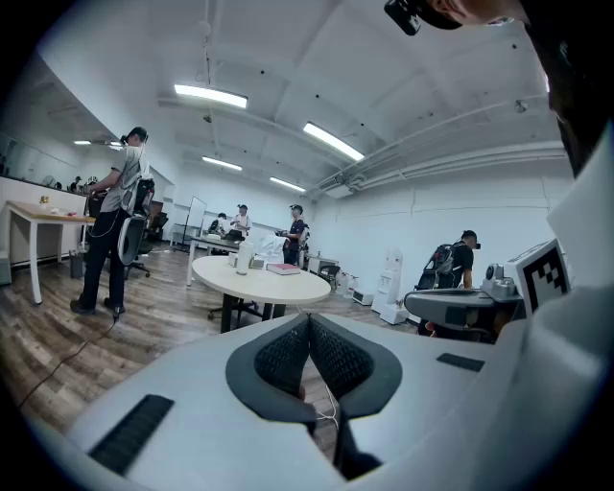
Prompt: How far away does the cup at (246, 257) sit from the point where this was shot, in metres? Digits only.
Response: 0.851

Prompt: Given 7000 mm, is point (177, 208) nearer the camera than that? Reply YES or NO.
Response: YES

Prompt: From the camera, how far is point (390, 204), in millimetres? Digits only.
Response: 3270

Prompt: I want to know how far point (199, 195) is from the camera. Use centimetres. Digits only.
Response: 454.1

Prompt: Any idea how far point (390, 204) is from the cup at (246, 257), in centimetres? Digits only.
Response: 362.0

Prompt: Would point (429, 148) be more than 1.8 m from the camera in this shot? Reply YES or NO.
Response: YES

